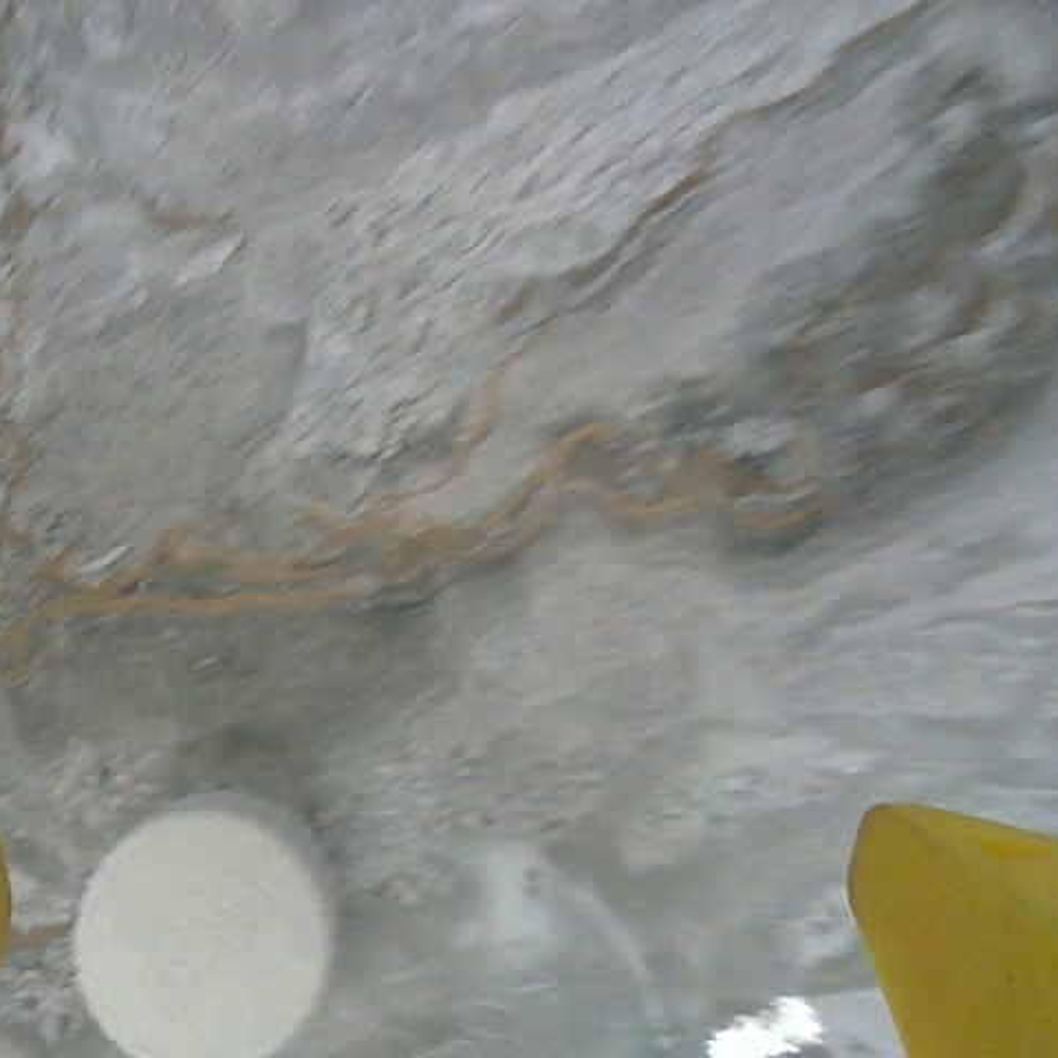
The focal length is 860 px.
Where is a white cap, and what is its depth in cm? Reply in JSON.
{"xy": [201, 933], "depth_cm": 13.4}
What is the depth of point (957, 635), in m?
0.151
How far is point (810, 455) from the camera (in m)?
0.155
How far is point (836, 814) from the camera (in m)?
0.148
